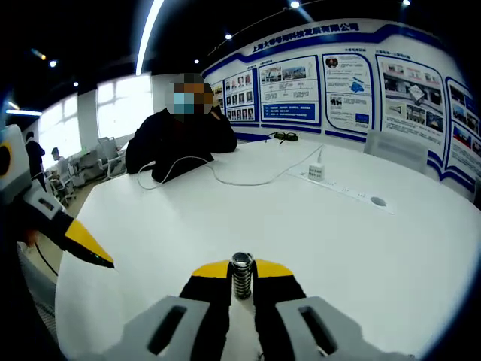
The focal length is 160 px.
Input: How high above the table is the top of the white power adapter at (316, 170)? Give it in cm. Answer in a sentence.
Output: Measured up from the table, the highest point of the white power adapter at (316, 170) is at 4.2 cm.
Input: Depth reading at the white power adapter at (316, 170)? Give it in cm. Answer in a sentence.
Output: The white power adapter at (316, 170) lies at roughly 34.7 cm from the camera.
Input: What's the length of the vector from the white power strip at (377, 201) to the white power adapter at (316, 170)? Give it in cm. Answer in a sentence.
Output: The white power strip at (377, 201) and the white power adapter at (316, 170) are 16.9 cm apart.
